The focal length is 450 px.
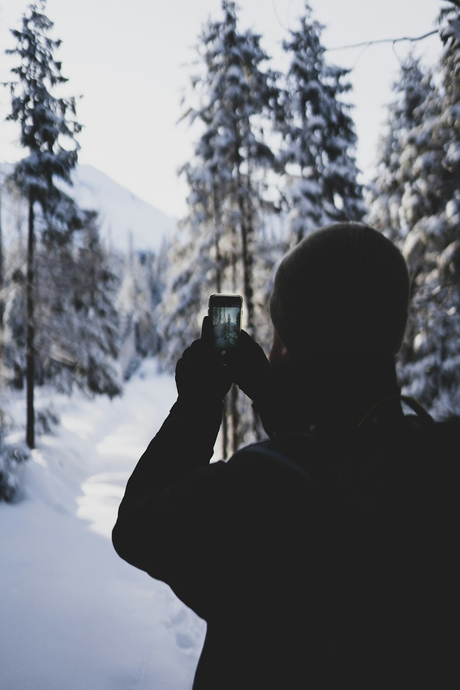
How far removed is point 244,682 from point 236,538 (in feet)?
1.35

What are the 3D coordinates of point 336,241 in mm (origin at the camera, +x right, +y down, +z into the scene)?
(317, -307, 1326)

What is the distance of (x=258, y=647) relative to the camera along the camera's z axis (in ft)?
3.66

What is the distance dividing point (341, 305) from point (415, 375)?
41.9 ft

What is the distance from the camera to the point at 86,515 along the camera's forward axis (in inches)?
412

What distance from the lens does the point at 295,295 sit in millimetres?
1347

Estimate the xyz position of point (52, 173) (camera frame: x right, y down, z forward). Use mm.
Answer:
(-5639, -5449, 14234)

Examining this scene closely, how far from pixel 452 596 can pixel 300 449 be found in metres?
0.43

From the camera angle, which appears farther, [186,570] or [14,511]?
[14,511]

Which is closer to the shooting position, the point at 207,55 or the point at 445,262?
the point at 445,262

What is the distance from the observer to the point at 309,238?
142cm

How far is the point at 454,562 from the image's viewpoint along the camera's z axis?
0.93 metres

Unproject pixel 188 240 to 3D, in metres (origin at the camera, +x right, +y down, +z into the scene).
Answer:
(-1.52, -3.81, 16.30)

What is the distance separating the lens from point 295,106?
512 inches

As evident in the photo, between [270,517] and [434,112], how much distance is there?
14764mm

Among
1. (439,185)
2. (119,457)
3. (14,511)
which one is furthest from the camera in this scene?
(119,457)

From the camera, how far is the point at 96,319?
26.6m

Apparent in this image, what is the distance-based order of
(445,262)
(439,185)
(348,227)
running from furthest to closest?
(445,262)
(439,185)
(348,227)

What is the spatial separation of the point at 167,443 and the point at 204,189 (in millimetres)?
14207

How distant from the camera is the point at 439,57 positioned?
9.36 metres

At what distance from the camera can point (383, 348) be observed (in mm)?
1262

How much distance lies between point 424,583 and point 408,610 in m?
0.07

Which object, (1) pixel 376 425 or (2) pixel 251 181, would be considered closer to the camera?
(1) pixel 376 425
